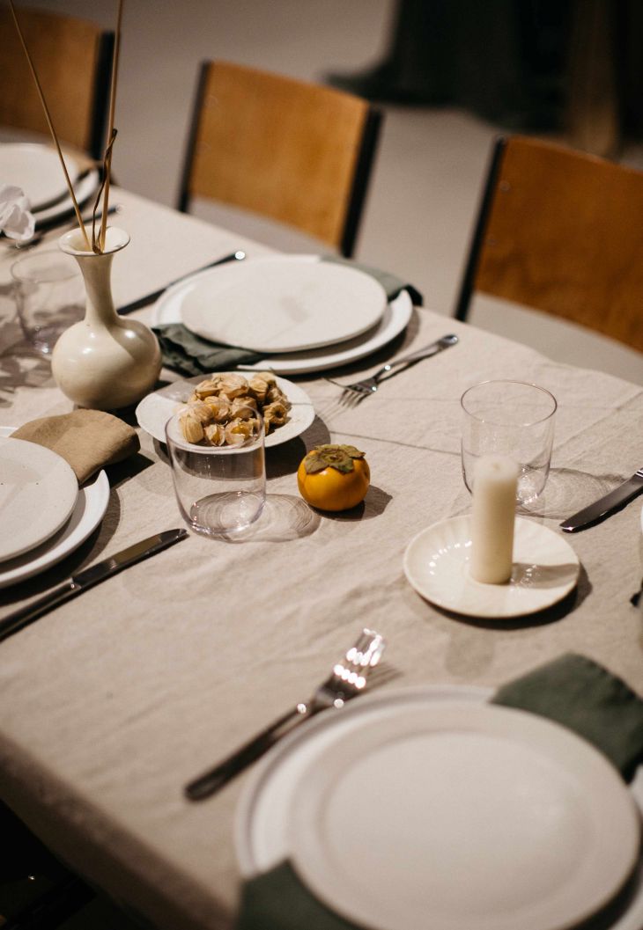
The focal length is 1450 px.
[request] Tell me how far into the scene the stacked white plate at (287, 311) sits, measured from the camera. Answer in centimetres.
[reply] approx. 157.6 centimetres
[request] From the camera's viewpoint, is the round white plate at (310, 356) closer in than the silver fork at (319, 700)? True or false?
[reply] false
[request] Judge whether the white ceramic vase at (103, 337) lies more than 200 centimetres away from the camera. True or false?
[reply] false
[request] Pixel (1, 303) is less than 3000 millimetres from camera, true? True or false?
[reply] true
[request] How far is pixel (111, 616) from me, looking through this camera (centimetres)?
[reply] approx. 121.2 centimetres
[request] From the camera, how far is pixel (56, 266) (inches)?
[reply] approx. 63.1 inches
